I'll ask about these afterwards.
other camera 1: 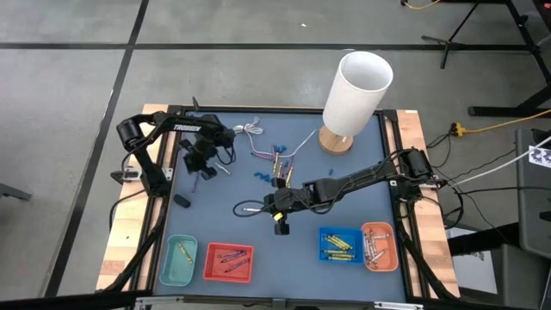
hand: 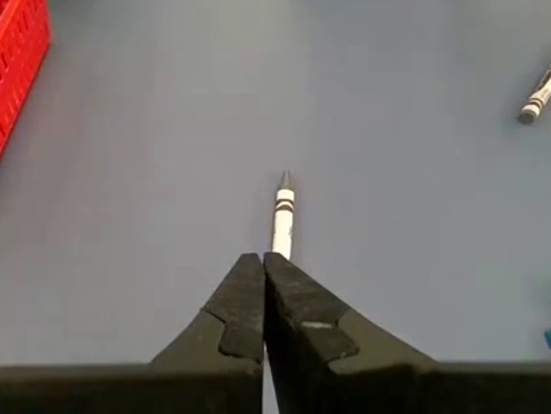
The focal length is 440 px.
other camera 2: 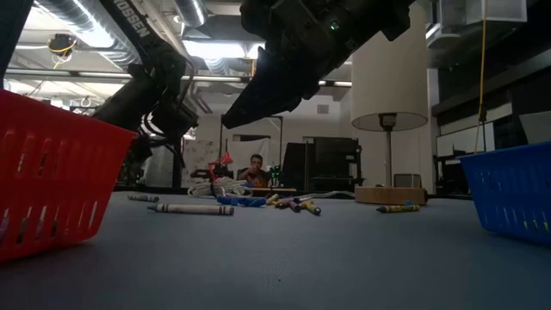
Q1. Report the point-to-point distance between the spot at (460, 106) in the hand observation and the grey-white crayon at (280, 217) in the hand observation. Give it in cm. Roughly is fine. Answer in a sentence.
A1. It comes to 13 cm.

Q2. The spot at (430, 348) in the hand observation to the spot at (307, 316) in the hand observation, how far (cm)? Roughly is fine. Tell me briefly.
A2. Roughly 15 cm in a straight line.

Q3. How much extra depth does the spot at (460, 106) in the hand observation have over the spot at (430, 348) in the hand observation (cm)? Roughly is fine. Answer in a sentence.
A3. It's 7 cm farther away.

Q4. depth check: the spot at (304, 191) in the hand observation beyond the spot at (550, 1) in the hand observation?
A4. no

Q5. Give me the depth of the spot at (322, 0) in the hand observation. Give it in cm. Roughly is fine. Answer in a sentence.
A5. The spot at (322, 0) in the hand observation sits about 29 cm away.

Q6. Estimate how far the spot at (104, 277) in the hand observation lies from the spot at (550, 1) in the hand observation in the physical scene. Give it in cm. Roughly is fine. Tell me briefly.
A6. About 34 cm apart.

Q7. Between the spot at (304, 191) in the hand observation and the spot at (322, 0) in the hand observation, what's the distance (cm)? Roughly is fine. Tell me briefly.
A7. 15 cm

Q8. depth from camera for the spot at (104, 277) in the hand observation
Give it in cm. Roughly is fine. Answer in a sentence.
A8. The spot at (104, 277) in the hand observation sits about 19 cm away.

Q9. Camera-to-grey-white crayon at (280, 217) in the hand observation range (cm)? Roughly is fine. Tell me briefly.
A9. 21 cm or so.

